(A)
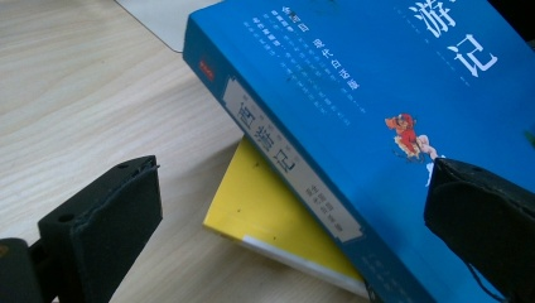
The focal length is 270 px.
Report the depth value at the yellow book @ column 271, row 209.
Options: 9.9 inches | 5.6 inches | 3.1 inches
5.6 inches
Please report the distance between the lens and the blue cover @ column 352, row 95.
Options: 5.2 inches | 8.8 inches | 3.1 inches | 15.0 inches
5.2 inches
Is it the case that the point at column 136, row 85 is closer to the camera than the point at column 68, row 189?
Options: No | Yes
No
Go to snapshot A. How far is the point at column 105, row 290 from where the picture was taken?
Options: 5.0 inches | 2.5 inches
2.5 inches
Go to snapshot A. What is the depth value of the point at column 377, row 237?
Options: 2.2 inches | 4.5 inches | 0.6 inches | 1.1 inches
4.5 inches
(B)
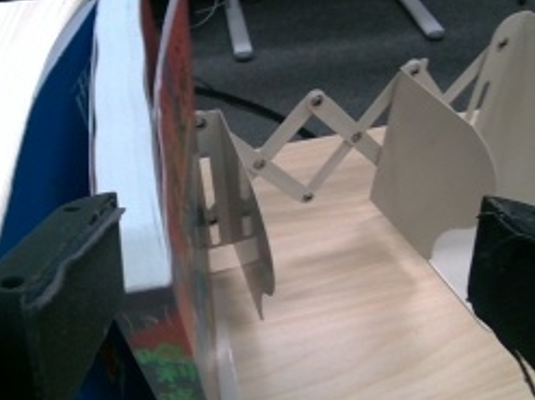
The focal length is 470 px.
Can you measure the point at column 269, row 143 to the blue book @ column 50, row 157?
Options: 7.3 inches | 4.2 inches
7.3 inches
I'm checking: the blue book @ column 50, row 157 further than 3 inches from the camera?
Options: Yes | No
Yes
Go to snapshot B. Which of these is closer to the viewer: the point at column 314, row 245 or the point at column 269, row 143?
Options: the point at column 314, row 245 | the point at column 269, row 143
the point at column 269, row 143
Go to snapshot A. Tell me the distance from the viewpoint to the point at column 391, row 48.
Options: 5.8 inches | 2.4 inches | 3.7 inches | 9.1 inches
5.8 inches
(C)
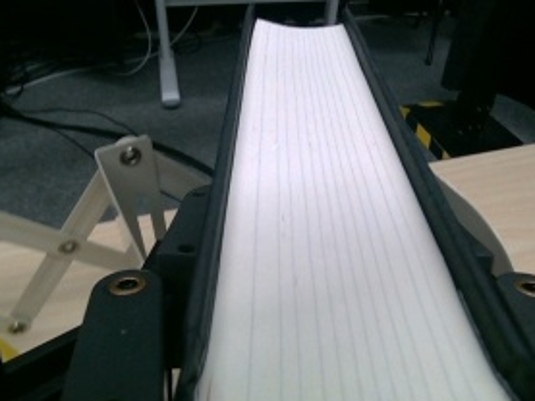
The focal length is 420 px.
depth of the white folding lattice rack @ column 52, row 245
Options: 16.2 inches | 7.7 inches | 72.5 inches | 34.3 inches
7.7 inches
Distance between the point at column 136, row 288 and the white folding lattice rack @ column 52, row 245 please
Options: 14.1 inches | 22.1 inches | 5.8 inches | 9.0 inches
5.8 inches
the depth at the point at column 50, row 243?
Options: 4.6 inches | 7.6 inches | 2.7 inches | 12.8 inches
7.6 inches
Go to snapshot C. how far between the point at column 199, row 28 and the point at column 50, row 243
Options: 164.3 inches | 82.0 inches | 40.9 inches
82.0 inches
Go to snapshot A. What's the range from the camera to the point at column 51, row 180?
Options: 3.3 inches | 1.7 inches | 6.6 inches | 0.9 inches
6.6 inches
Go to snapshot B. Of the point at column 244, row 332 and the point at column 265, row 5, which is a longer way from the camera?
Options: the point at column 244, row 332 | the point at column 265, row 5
the point at column 265, row 5
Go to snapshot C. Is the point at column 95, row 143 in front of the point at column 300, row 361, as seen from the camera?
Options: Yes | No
No
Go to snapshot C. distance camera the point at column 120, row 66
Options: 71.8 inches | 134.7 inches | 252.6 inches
71.8 inches
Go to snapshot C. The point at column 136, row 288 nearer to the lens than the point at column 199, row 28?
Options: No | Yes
Yes
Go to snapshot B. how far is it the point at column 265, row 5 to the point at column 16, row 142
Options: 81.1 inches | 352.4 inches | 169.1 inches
81.1 inches
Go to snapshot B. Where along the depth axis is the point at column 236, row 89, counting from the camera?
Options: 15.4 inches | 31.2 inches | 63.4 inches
63.4 inches
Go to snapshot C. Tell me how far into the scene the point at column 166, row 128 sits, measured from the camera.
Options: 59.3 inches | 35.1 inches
59.3 inches
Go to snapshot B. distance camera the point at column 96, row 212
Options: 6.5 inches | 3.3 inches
3.3 inches
